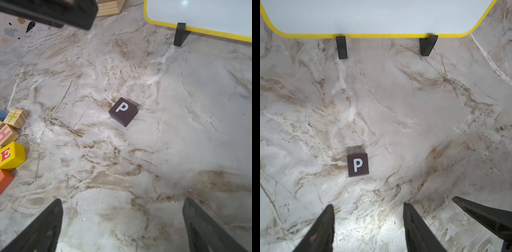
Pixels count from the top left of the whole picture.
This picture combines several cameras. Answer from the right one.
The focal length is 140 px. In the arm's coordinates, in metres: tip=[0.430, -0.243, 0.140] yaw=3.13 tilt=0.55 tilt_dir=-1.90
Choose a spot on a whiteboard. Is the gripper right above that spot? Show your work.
Whiteboard: at (376, 17)
Where the gripper would land: (356, 172)
Gap right in the picture ≈ 0.024 m
Gap up in the picture ≈ 0.193 m
Picture right, in the arm's axes = (cos(yaw), sin(yaw)) = (cos(3.13), sin(3.13)) = (-1.000, 0.012)
Picture up, in the arm's axes = (-sin(yaw), cos(yaw)) = (-0.012, -1.000)
Move = gap right × picture right + gap up × picture up = 0.024 × (-1.000, 0.012) + 0.193 × (-0.012, -1.000) = (-0.026, -0.193) m
Goal = tip + move = (0.430, -0.243) + (-0.026, -0.193) = (0.404, -0.436) m
Length of the move = √((-0.026)² + (-0.193)²) = 0.195 m
Lined up (within 0.02 m)? 0.195 ≥ 0.02, so no
